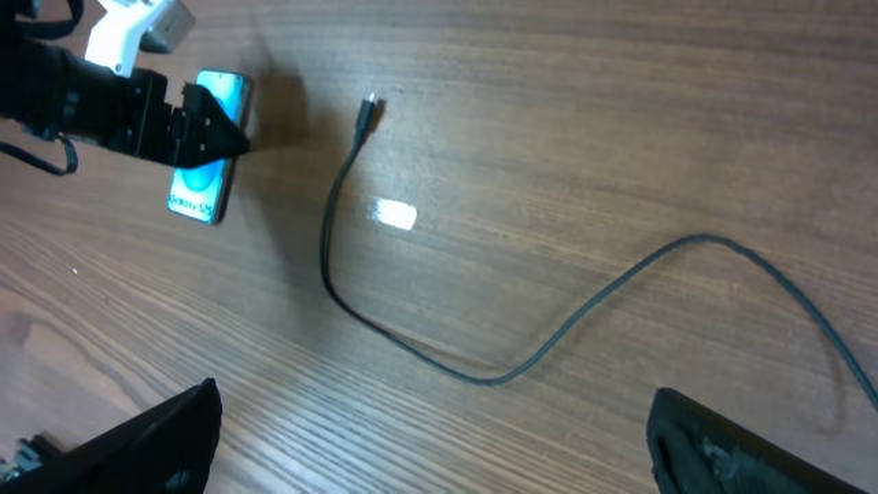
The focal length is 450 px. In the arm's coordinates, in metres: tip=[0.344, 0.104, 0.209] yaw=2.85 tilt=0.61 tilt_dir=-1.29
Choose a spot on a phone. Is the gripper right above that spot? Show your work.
Phone: at (199, 184)
Spot straight below the gripper: (552, 322)
Error right in the image ≈ -0.327 m
Error up in the image ≈ 0.118 m
Image right, in the arm's axes = (cos(yaw), sin(yaw)) = (cos(2.85), sin(2.85)) = (-0.958, 0.287)
Image up, in the arm's axes = (-sin(yaw), cos(yaw)) = (-0.287, -0.958)
Move = error right × image right + error up × image up = -0.327 × (-0.958, 0.287) + 0.118 × (-0.287, -0.958) = (0.279, -0.207) m
Goal = tip + move = (0.344, 0.104) + (0.279, -0.207) = (0.623, -0.103) m
Distance to move = √(0.279² + (-0.207)²) = 0.347 m
Lined up (within 0.02 m)? 0.347 ≥ 0.02, so no
